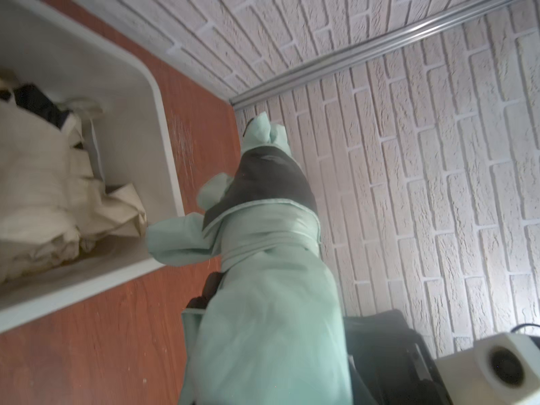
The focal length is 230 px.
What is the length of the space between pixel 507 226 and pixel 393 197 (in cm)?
26.3

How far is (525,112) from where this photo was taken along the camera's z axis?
1.637ft

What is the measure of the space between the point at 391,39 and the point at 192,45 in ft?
1.679

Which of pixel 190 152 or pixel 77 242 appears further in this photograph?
pixel 190 152

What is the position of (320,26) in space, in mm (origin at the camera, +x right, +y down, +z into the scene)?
(125, -402, 558)

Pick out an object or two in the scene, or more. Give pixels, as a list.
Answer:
- umbrella (269, 315)

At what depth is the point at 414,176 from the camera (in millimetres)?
600

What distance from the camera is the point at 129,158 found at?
295 mm

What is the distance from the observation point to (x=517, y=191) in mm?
508

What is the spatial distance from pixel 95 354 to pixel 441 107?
833mm

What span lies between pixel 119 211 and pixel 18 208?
0.273 feet

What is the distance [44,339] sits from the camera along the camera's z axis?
0.866ft

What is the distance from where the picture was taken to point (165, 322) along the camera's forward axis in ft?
1.300

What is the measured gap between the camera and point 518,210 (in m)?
0.508

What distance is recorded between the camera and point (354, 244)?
2.219 feet

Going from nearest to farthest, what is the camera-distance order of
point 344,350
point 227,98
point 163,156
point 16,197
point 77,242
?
point 344,350
point 16,197
point 77,242
point 163,156
point 227,98

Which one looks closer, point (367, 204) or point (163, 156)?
point (163, 156)

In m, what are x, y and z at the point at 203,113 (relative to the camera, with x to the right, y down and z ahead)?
(-0.172, -0.215, 0.607)
